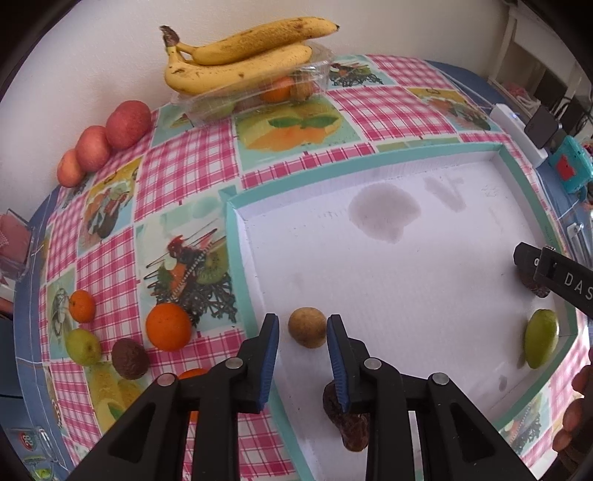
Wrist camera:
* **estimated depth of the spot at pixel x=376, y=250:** 15.7 centimetres.
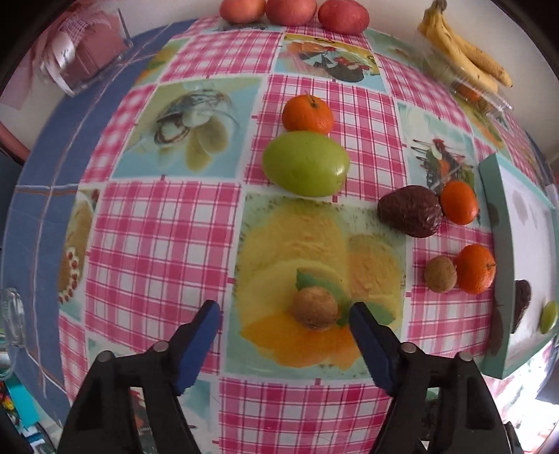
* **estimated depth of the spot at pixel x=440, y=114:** 15.8 centimetres.
